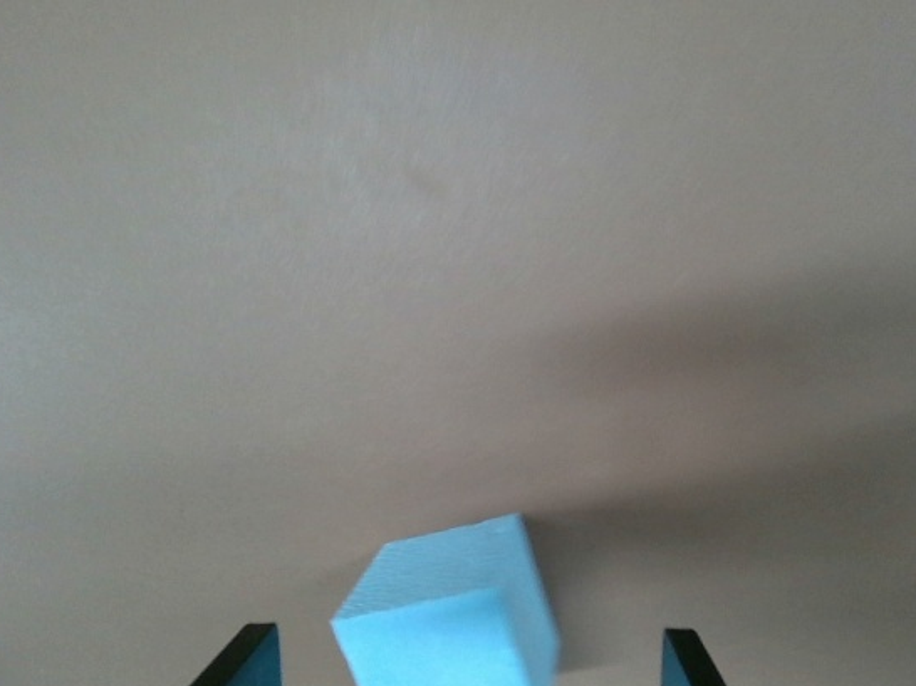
Input: Is the blue block near 457,656 less than 2.4 centimetres from where the fingers end? (yes/no)
Output: No
